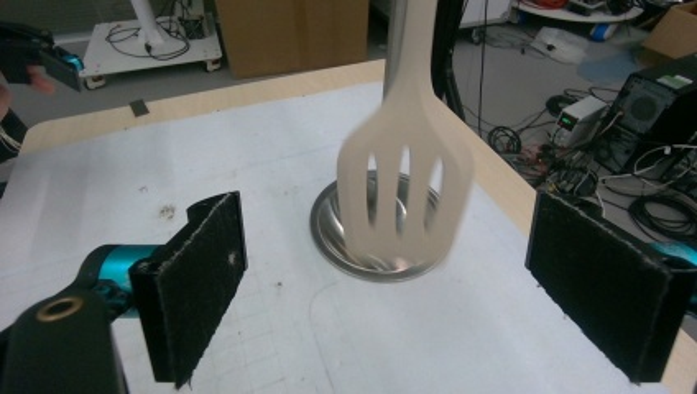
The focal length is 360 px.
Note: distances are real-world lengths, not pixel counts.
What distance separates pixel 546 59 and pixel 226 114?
7.205 feet

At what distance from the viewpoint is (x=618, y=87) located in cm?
188.7

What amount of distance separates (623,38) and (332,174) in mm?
2835

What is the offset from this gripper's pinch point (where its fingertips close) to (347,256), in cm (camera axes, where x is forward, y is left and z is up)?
(22.6, 1.0, -5.1)

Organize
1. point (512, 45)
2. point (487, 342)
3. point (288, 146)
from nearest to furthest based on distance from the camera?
point (487, 342), point (288, 146), point (512, 45)

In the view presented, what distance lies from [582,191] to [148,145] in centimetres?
141.2

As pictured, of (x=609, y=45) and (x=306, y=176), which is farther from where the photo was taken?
(x=609, y=45)

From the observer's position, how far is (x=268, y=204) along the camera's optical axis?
389 millimetres

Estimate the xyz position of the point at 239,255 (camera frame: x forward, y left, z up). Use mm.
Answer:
(93, 28, -15)

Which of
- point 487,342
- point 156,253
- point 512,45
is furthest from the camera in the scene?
point 512,45

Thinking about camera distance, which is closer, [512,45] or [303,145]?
[303,145]

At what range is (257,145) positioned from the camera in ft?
1.507

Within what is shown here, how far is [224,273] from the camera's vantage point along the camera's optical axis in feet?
0.278

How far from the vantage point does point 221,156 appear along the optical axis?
1.454 ft

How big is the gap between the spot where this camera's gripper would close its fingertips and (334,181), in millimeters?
300

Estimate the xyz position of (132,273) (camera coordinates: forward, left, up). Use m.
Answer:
(0.061, 0.037, -0.013)

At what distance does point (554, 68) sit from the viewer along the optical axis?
6.683 feet

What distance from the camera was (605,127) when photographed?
136.0 centimetres

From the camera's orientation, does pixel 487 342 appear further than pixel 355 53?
No

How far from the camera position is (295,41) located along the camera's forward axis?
1.789m

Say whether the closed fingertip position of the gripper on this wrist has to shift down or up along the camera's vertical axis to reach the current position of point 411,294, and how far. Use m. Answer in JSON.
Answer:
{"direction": "down", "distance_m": 0.081}

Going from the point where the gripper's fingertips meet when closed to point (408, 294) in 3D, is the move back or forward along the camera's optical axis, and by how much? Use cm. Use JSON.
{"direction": "forward", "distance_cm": 20.3}

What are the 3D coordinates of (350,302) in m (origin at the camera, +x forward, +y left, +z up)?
(0.309, -0.002, -0.092)

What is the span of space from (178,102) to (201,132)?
120 millimetres

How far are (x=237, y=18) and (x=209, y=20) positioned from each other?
448 millimetres

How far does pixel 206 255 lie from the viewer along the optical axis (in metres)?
0.077

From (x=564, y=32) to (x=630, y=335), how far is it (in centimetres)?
281.8
